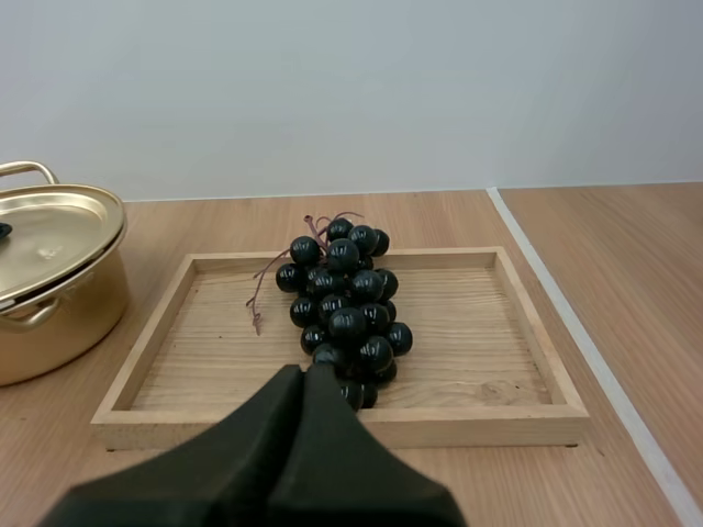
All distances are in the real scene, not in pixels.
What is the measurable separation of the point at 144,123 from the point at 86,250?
0.22 metres

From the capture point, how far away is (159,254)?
0.40 m

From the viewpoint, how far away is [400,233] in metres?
0.41

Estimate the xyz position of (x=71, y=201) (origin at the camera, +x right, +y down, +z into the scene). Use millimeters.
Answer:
(-225, -53, 337)

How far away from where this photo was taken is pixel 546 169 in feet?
1.53

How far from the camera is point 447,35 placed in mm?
387

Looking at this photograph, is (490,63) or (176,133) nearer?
(490,63)

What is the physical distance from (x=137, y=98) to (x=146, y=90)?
13mm

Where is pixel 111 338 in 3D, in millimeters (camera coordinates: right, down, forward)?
(-177, 52, 309)

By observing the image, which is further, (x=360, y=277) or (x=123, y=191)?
(x=123, y=191)

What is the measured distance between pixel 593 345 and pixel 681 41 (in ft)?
1.03

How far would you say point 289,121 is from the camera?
1.426 ft

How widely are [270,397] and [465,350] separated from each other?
0.682 feet

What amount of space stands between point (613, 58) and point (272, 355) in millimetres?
412

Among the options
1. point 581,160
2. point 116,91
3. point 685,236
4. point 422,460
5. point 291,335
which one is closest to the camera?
point 422,460

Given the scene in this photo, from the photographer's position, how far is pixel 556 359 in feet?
0.82

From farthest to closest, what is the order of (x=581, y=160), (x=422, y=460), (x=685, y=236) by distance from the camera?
1. (x=581, y=160)
2. (x=685, y=236)
3. (x=422, y=460)

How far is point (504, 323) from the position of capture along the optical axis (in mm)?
296

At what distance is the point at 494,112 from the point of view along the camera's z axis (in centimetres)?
43.0

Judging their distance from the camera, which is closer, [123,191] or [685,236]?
[685,236]

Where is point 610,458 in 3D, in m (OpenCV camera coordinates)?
(0.135, 0.101, 0.222)

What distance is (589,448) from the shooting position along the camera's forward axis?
0.746 ft

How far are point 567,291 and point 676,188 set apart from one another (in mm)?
255
